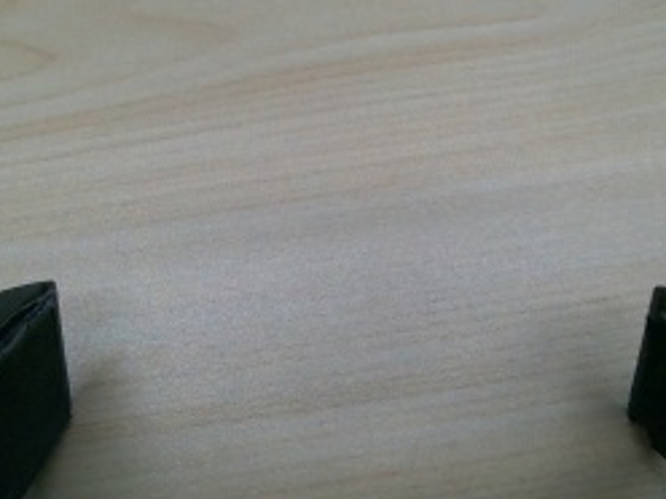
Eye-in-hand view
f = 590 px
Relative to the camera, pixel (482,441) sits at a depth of 3.8 inches.
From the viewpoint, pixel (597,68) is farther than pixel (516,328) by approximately 1.2 inches.
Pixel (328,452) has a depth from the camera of 3.7 inches.
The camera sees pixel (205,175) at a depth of 4.6 inches.
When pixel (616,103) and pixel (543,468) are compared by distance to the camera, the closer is pixel (543,468).
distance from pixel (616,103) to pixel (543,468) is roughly 3.2 inches
